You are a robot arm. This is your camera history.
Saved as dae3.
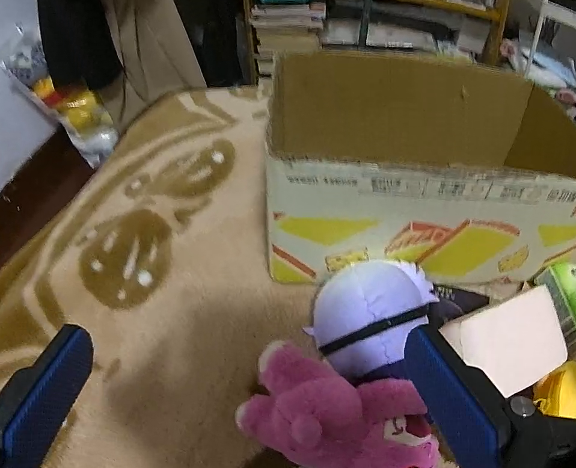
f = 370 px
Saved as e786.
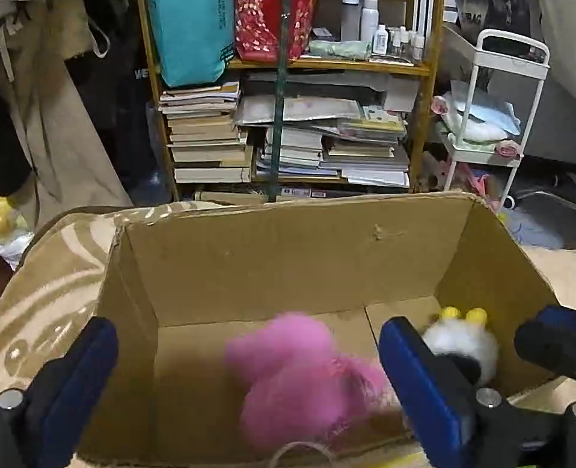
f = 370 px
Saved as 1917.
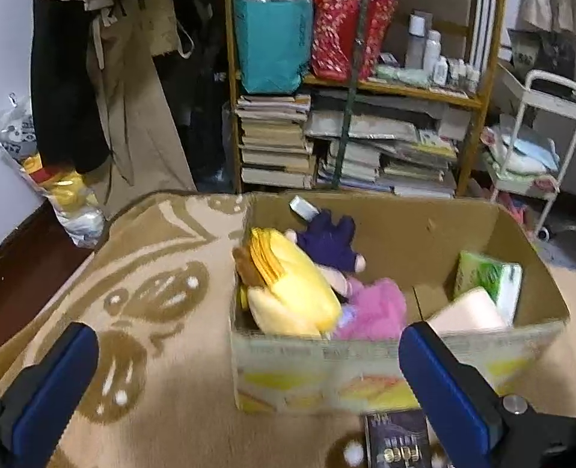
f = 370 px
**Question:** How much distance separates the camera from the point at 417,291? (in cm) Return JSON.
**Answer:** {"value_cm": 37.1}

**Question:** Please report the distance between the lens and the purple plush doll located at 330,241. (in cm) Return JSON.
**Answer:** {"value_cm": 30.3}

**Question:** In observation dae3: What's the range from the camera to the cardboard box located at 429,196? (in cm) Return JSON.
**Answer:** {"value_cm": 19.2}

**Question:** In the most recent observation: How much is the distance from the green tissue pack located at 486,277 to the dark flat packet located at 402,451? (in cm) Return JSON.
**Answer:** {"value_cm": 16.3}

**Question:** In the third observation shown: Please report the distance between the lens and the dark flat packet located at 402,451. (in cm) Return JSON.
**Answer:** {"value_cm": 22.6}

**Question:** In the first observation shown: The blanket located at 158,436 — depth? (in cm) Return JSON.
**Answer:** {"value_cm": 19.6}

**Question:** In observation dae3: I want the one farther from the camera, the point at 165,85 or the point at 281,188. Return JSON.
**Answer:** {"value": "point at 165,85"}

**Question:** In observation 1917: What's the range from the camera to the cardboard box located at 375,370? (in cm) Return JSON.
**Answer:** {"value_cm": 21.8}

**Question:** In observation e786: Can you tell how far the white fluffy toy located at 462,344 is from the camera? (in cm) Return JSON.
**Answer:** {"value_cm": 21.8}

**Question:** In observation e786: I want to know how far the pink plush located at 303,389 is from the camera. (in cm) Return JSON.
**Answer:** {"value_cm": 20.7}

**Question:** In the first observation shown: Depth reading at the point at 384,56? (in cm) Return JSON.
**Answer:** {"value_cm": 27.0}

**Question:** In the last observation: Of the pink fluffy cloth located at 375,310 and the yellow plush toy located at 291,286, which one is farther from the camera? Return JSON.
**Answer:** {"value": "pink fluffy cloth"}

